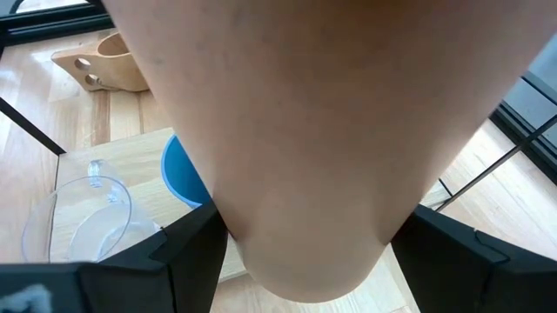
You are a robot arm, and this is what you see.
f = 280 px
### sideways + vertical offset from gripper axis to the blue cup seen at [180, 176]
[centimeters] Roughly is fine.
9 to the left; 3 down

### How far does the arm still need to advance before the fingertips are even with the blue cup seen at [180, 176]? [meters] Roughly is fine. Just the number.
0.10

